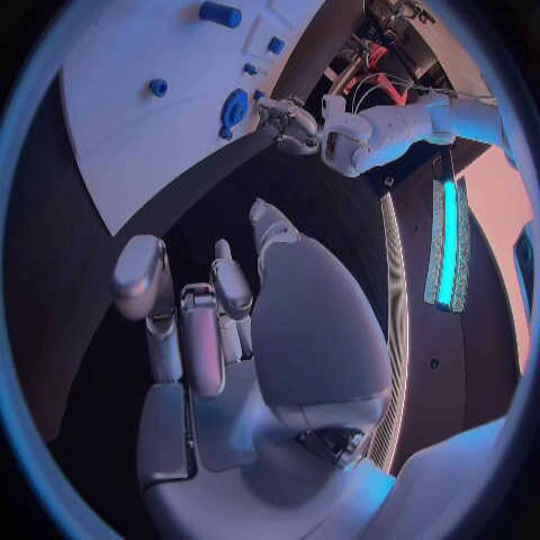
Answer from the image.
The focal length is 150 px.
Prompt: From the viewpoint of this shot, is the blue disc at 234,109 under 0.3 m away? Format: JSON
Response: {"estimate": true}

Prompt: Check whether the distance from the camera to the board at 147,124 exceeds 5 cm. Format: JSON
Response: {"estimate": true}

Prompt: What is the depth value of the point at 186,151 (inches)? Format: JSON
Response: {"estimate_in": 7.6}

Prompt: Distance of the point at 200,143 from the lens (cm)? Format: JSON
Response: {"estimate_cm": 20.9}

